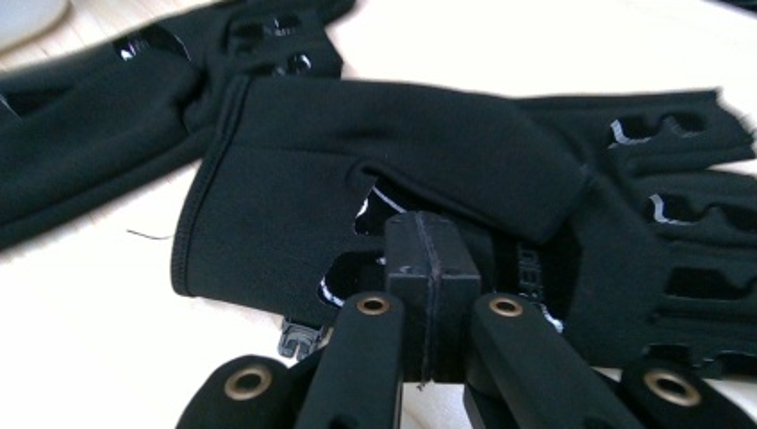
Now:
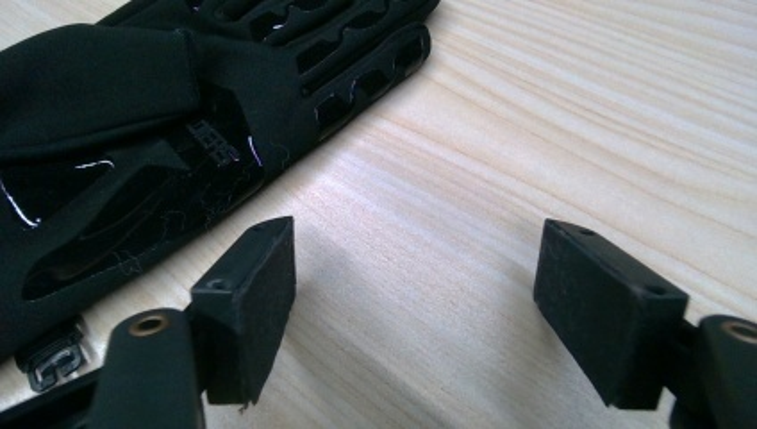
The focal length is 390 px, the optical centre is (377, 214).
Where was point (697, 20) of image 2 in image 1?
out of view
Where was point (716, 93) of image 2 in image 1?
out of view
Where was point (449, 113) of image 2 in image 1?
out of view
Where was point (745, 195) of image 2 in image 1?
out of view
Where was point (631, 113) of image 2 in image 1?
out of view
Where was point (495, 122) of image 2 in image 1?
out of view
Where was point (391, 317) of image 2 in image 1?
out of view
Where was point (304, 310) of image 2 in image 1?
out of view
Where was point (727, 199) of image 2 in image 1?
out of view
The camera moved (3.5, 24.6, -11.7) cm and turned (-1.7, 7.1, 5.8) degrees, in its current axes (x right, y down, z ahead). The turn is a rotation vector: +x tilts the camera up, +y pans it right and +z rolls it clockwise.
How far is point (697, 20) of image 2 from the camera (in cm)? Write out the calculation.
Same point in image 1: out of view, so can't triangulate
Depth: about 16.6 cm
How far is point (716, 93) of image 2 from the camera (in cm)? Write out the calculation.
Same point in image 1: out of view, so can't triangulate
Depth: about 14.5 cm
